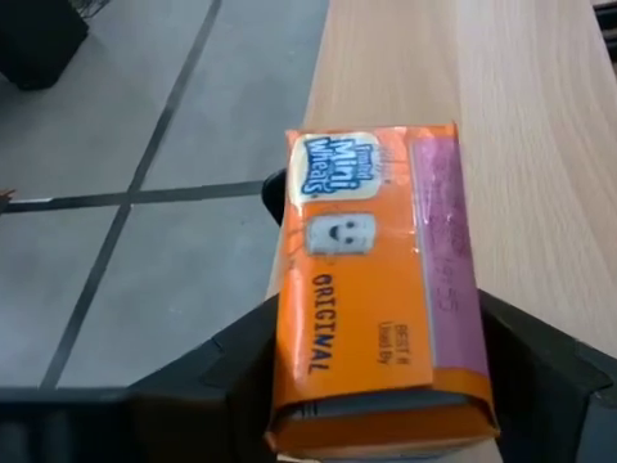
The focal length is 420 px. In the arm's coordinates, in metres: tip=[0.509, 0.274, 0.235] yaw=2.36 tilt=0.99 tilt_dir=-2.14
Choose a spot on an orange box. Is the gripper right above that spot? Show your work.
Orange box: at (384, 386)
Where the gripper would land: (387, 307)
Offset right in the image ~ 0.006 m
Offset up in the image ~ -0.028 m
Image right, in the arm's axes = (cos(yaw), sin(yaw)) = (cos(2.36), sin(2.36)) = (-0.710, 0.704)
Image up, in the arm's axes = (-sin(yaw), cos(yaw)) = (-0.704, -0.710)
Move = offset right * image right + offset up * image up = 0.006 * (-0.710, 0.704) + (-0.028) * (-0.704, -0.710) = (0.015, 0.024) m
New position = tip + move = (0.509, 0.274) + (0.015, 0.024) = (0.524, 0.298) m
Distance to move = sqrt(0.015**2 + 0.024**2) = 0.028 m
Lined up (within 0.02 m)? 0.028 >= 0.02, so no
